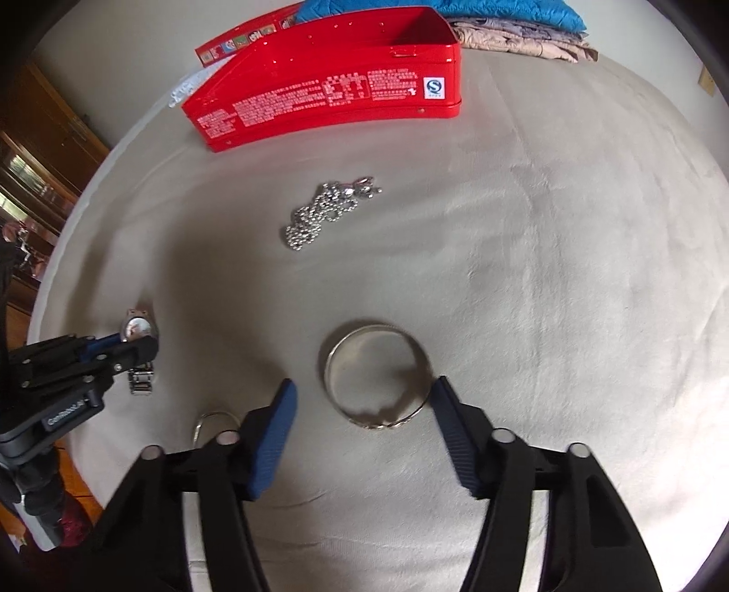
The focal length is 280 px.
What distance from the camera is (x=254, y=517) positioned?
0.11 m

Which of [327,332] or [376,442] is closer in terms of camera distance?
[376,442]

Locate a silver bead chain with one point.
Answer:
[328,211]

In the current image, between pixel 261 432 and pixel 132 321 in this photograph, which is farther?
pixel 132 321

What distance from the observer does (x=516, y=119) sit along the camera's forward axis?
0.17 m

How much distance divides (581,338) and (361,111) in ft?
0.72

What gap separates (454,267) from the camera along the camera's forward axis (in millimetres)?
136

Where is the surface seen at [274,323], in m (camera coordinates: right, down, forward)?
(-0.048, 0.007, 0.145)

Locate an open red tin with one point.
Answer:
[328, 91]

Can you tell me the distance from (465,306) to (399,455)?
0.249 ft

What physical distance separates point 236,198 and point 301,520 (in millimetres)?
216

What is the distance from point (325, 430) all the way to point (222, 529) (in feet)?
0.27

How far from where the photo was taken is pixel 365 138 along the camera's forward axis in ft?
0.60

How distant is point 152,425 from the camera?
13.9 centimetres

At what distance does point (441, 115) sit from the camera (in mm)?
177

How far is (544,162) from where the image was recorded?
0.15 meters

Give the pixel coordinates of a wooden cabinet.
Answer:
[32,150]

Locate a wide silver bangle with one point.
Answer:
[377, 378]

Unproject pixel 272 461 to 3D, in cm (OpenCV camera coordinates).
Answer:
(-3.0, 4.9, 7.8)

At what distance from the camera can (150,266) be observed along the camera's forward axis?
187 mm

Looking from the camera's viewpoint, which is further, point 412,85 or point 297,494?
point 412,85
